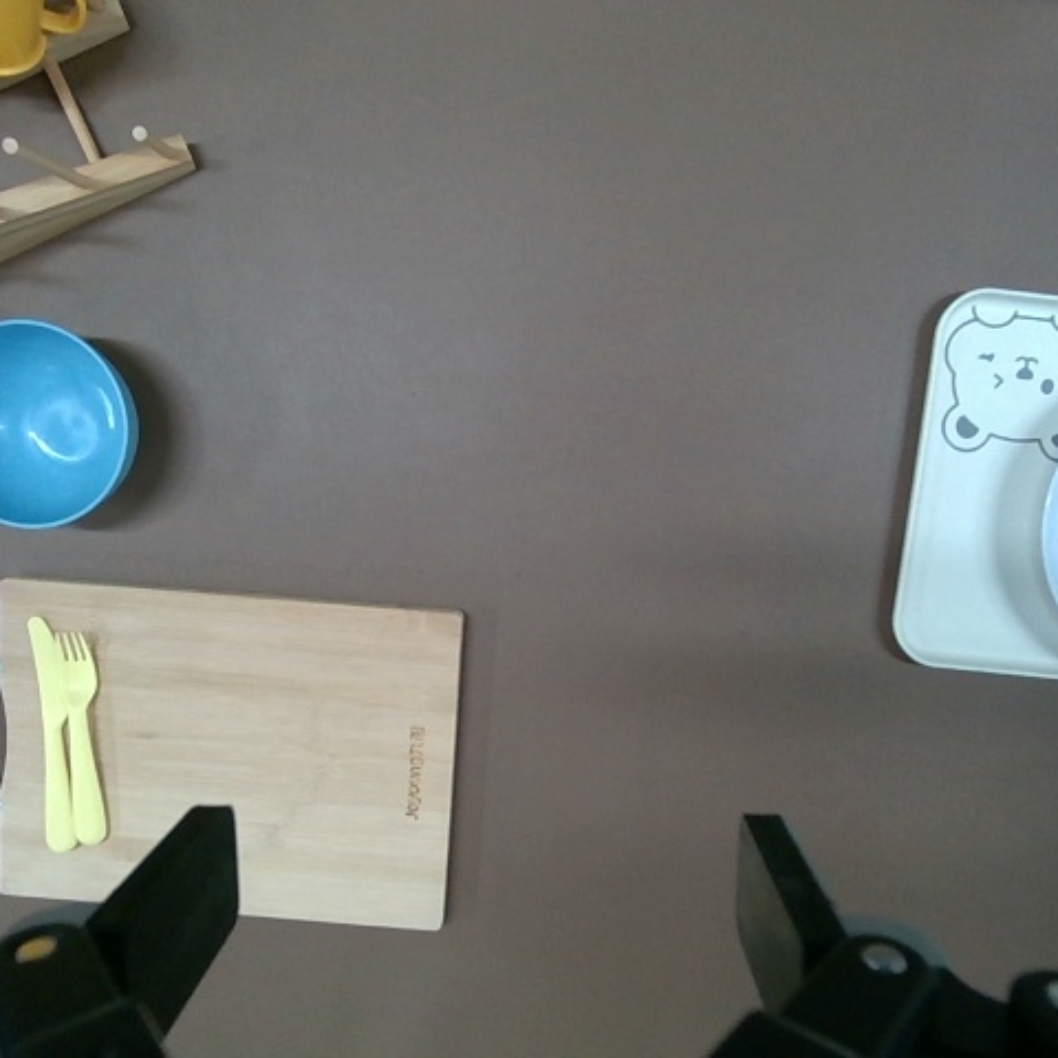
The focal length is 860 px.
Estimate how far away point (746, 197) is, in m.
0.584
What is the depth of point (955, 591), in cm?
60.6
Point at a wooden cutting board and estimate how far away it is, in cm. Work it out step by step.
Pixel: (298, 715)
Edge pixels: (7, 738), (453, 771)
Size in pixels = √((453 - 7)² + (771 - 738)²) = 447 px
Real size ≈ 32.5 cm
Depth = focal length · real size / size in pixels = 860 · 32.5 / 447 = 62.5 cm
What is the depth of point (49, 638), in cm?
60.3
